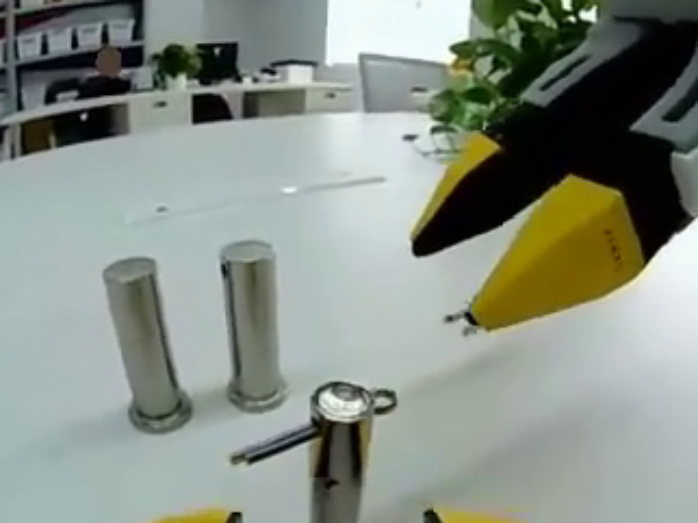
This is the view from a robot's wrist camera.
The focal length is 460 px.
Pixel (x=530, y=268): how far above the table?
0.086 m.
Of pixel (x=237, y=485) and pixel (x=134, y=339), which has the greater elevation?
Pixel (x=134, y=339).
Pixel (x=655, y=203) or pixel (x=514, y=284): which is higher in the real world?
Pixel (x=655, y=203).
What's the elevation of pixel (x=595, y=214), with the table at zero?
0.102 m.
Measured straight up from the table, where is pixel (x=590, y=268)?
0.087 m.
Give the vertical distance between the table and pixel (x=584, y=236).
0.096 m.
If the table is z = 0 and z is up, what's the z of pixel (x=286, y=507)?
0.000 m.
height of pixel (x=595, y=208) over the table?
0.103 m.
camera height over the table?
0.128 m.
